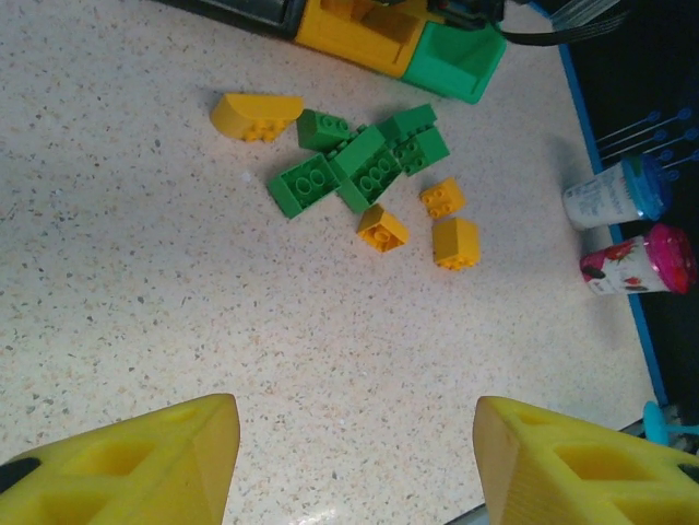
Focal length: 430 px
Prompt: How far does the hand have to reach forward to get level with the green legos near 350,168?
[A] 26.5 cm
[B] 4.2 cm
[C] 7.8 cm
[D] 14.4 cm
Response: [A]

